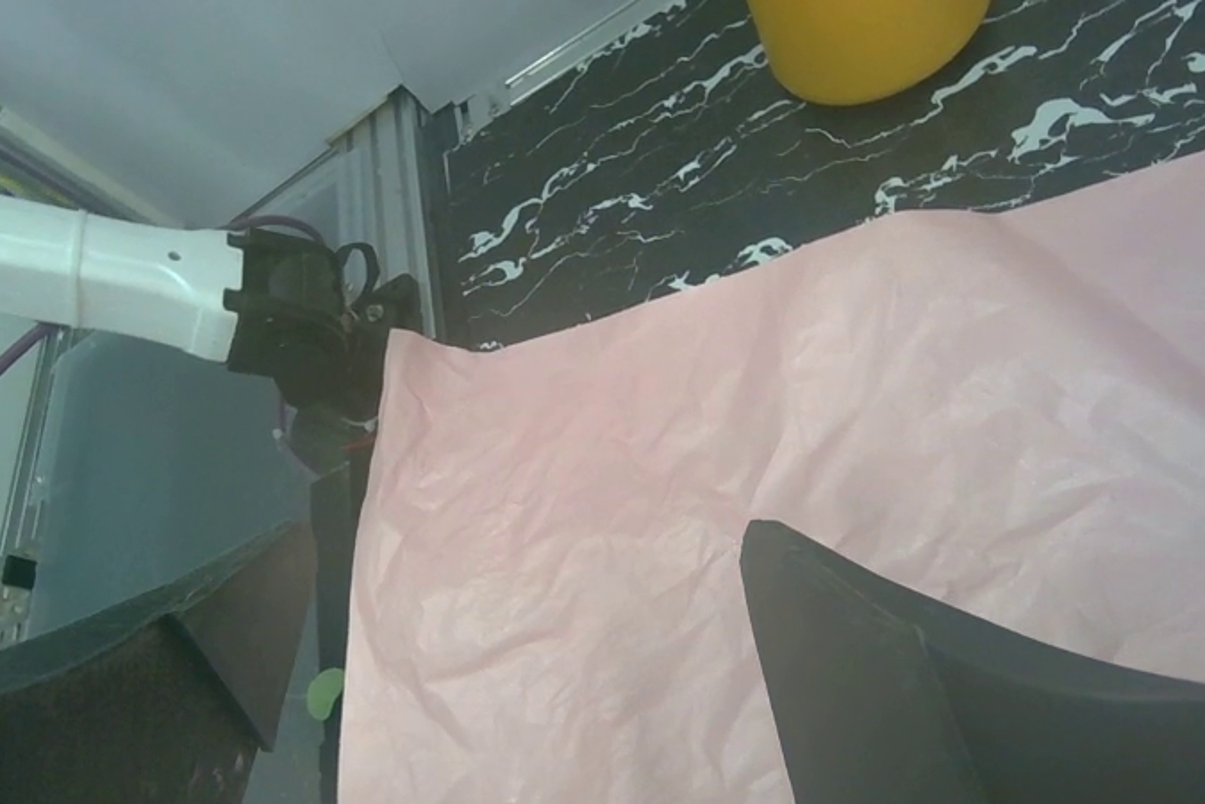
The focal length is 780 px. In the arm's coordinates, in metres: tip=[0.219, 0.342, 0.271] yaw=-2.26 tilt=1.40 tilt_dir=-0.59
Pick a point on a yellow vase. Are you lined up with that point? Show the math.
Yellow vase: at (854, 49)
Going straight down, the gripper lands at: (812, 711)
Gap right in the picture ≈ 0.090 m
Gap up in the picture ≈ 0.318 m
Picture right, in the arm's axes = (cos(yaw), sin(yaw)) = (cos(-2.26), sin(-2.26)) = (-0.636, -0.772)
Picture up, in the arm's axes = (-sin(yaw), cos(yaw)) = (0.772, -0.636)
Move = gap right × picture right + gap up × picture up = 0.090 × (-0.636, -0.772) + 0.318 × (0.772, -0.636) = (0.188, -0.272) m
New position = tip + move = (0.219, 0.342) + (0.188, -0.272) = (0.407, 0.070) m
Distance to move = √(0.188² + (-0.272)²) = 0.331 m
Lined up (within 0.02 m)? 0.331 ≥ 0.02, so no
